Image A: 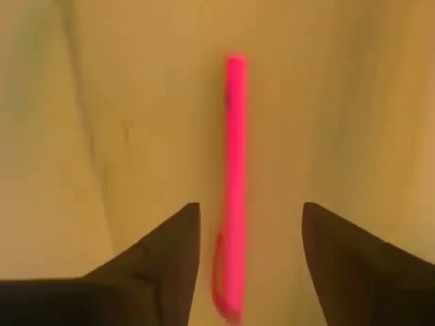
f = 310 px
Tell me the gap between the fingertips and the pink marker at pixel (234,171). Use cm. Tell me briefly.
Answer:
About 4.8 centimetres from the pink marker at pixel (234,171).
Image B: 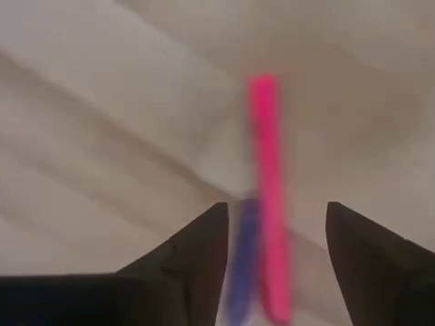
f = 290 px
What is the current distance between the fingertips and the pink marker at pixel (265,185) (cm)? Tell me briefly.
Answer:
Estimated at 2.6 centimetres.
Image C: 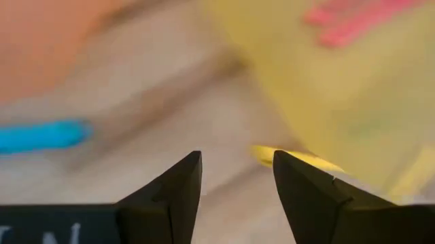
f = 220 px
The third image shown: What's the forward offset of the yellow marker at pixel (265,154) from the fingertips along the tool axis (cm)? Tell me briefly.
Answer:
7.0 centimetres more.
